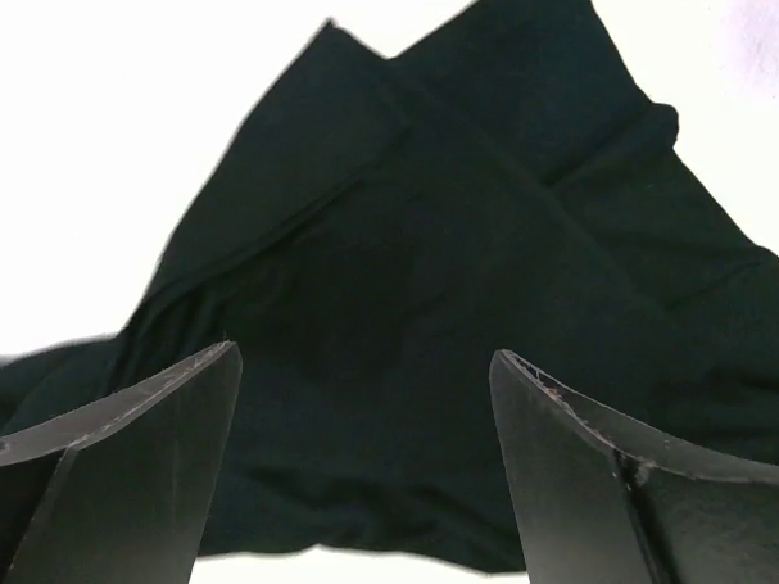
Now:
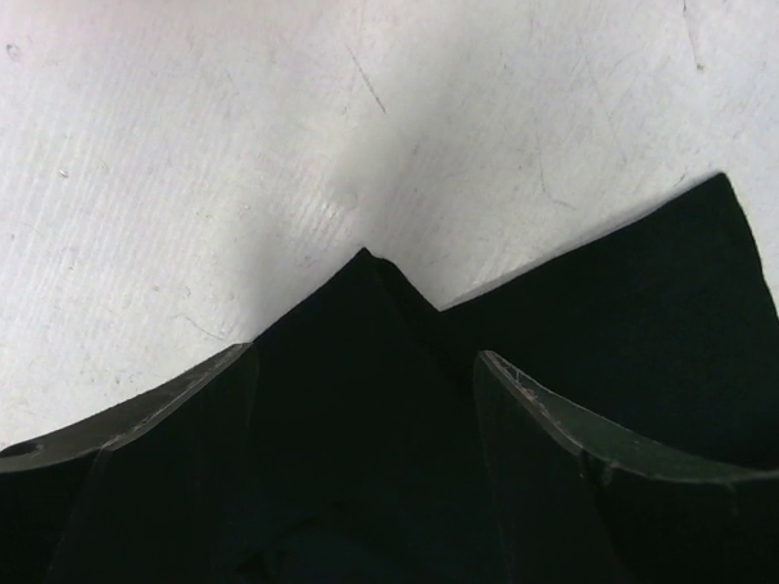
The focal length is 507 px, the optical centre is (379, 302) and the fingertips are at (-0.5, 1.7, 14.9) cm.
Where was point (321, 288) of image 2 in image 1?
[289, 69]
